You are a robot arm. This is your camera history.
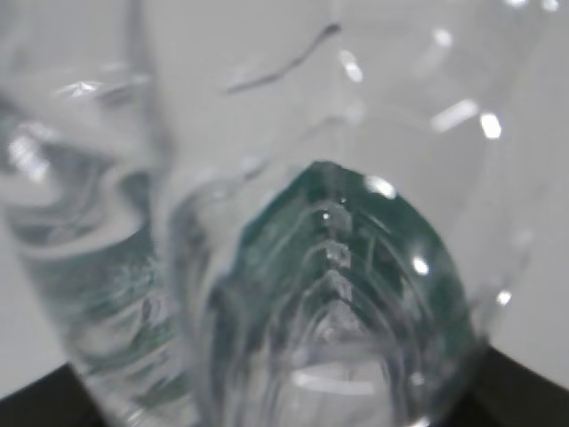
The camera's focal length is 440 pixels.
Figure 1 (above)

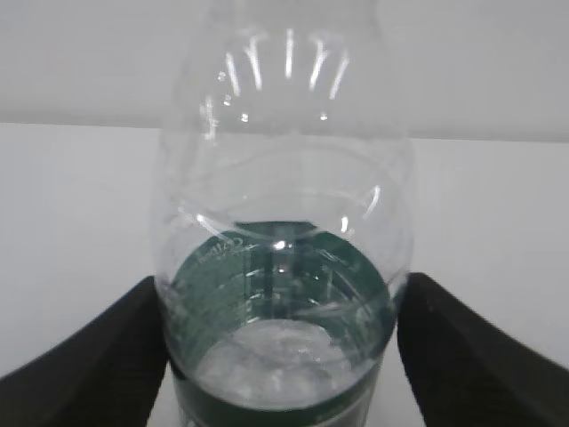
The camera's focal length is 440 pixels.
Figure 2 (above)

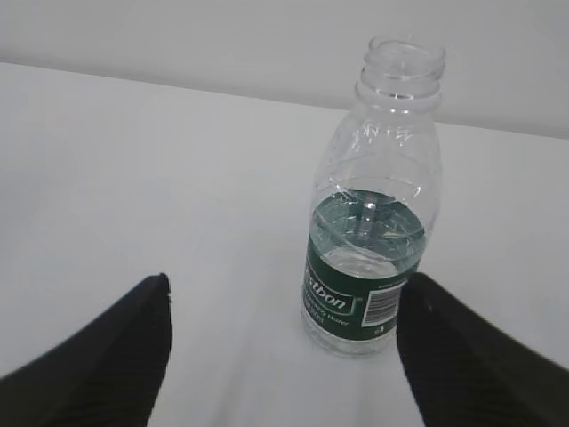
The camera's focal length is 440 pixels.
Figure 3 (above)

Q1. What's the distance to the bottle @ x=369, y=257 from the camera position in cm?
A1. About 19.6 cm.

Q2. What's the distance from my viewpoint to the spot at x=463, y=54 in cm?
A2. About 43.3 cm.

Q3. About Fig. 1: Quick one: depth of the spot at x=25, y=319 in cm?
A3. About 27.6 cm.

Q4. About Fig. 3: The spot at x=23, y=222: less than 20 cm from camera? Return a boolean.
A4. False

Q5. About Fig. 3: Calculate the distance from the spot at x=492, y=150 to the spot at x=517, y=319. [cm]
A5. About 19.5 cm.

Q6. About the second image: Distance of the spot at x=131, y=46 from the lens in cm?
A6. About 35.8 cm.

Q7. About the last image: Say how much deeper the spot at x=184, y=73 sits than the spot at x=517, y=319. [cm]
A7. About 24.3 cm.

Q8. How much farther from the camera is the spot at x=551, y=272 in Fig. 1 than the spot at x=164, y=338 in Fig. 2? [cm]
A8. 15.8 cm.

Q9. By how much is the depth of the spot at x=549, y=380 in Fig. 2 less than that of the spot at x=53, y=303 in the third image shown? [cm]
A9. 20.8 cm.

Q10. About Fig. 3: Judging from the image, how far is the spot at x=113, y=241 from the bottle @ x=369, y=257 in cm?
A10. About 20.4 cm.

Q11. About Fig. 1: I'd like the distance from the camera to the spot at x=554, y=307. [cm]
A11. About 26.1 cm.

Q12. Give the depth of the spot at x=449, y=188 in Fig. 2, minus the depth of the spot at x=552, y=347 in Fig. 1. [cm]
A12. 4.4 cm.

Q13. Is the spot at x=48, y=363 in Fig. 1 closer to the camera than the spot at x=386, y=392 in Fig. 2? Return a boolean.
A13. False

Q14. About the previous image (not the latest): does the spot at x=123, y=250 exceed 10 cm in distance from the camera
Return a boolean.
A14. True

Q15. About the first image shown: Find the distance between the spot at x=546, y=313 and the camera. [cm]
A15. About 26.2 cm.

